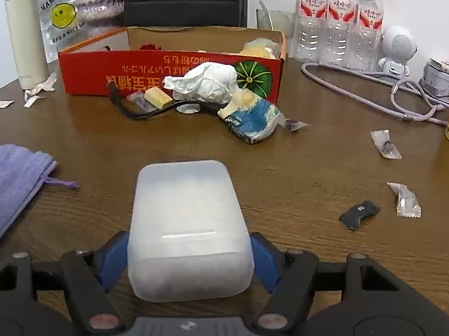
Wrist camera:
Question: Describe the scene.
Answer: A brown wooden table holds a translucent white plastic container between the gripper's jaws, with a purple-grey cloth pouch to the left and small wrappers scattered on the right. Further back are a red cardboard box with crumpled litter in and around it, some clear bottles with red and white labels, a white camera-like device and a looped grey cable.

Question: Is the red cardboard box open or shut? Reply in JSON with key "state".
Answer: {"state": "open"}

Question: Could you tell me the width of the object located at column 191, row 230? Round it. Tell me briefly.
Answer: It measures about 0.05 m.

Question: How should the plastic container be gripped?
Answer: Hold it by its two opposite sides with gentle, even pressure so the thin plastic doesn't bend.

